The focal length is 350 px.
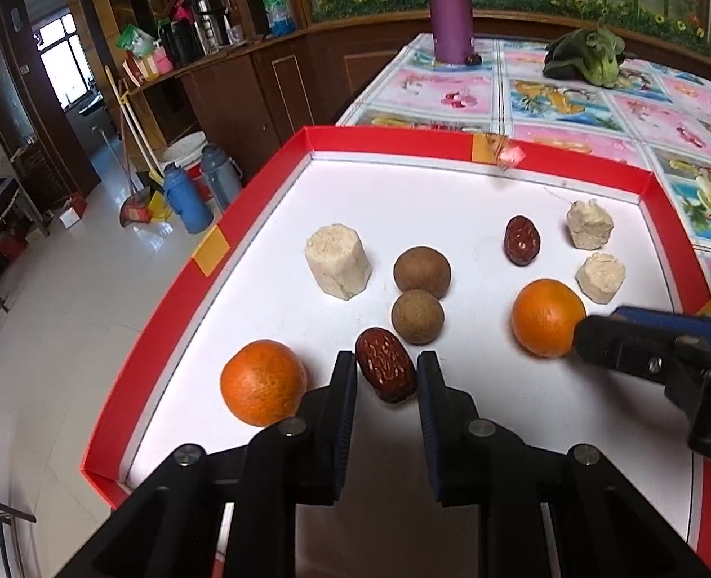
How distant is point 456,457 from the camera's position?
7.2cm

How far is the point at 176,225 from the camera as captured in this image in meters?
1.651

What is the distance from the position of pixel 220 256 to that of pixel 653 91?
0.588 m

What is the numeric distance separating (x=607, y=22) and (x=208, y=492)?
1.518 meters

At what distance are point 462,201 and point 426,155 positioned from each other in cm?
4.7

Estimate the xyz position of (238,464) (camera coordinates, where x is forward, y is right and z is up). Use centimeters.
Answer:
(7.2, -2.9, -4.2)

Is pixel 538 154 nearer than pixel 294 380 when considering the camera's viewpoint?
No

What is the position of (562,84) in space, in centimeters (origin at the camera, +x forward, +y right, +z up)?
(32.4, 25.8, 25.9)

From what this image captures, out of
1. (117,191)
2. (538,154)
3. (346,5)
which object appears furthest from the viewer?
(117,191)

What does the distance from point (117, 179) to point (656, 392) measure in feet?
11.133

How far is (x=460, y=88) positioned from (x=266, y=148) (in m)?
1.261

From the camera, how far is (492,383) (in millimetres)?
127

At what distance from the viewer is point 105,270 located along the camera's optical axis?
1.579 metres

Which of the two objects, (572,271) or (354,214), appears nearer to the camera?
(572,271)

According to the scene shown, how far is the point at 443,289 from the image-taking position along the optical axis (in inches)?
5.80

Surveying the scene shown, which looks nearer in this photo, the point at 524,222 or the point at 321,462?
the point at 321,462

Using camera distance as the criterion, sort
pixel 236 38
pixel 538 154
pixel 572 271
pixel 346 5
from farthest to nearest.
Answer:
pixel 236 38, pixel 346 5, pixel 538 154, pixel 572 271

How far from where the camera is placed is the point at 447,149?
0.213 metres

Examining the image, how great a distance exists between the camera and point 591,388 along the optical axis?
11.5cm

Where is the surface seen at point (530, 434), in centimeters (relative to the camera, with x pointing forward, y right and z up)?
(11.1, 6.5, -5.6)

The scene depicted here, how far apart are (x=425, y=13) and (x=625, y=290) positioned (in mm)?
1233

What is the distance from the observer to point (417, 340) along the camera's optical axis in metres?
0.135

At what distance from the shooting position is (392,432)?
123 mm
